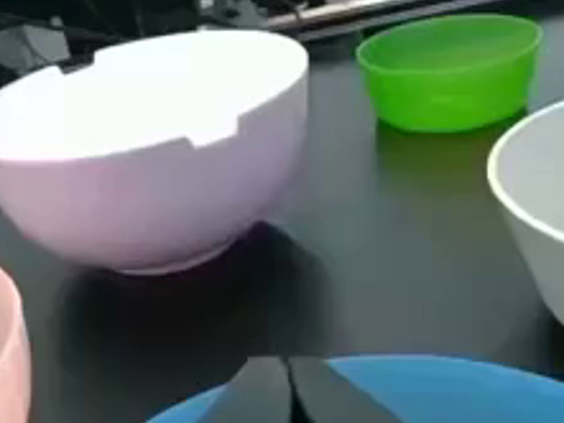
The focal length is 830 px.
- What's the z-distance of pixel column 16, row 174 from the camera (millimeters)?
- 385 millimeters.
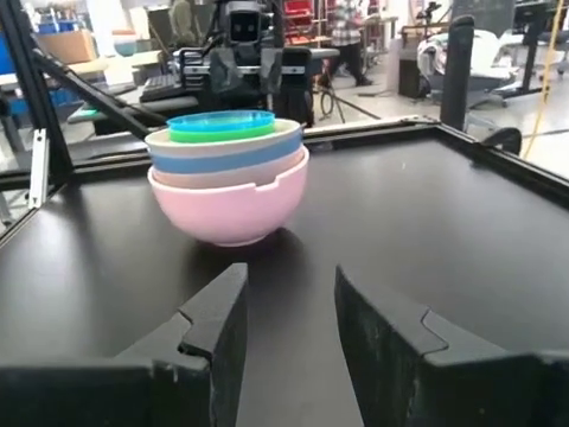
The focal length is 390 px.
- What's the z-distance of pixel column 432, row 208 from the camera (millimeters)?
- 442 millimeters.
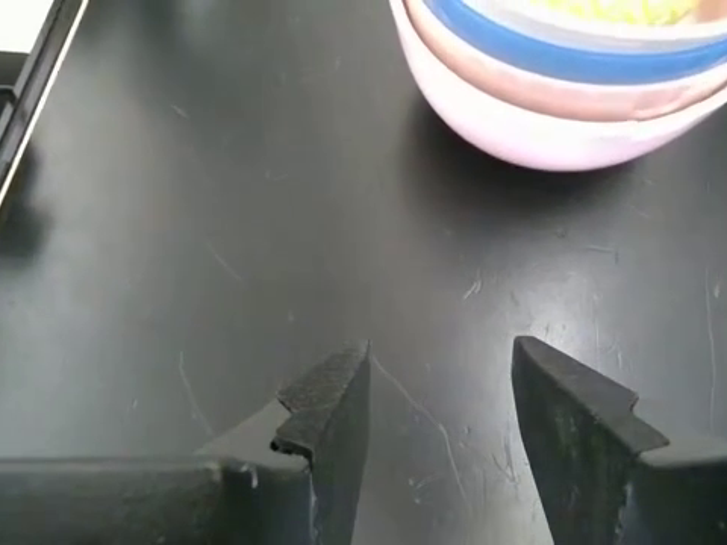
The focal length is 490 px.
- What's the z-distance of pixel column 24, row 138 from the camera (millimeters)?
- 332 millimeters.
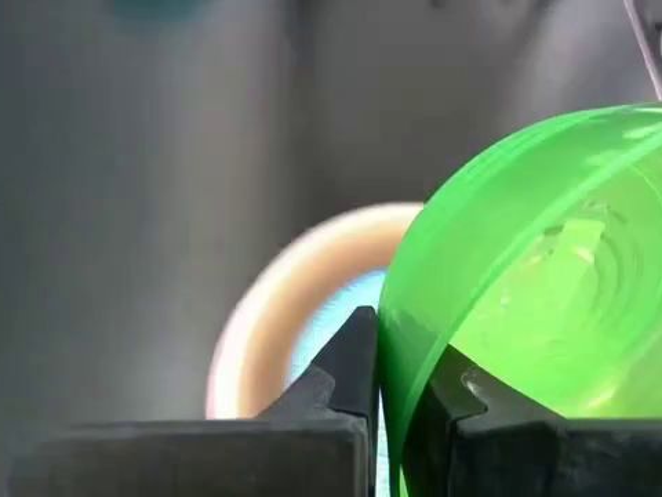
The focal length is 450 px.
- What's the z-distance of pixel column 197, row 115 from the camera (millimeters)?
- 377 millimeters.
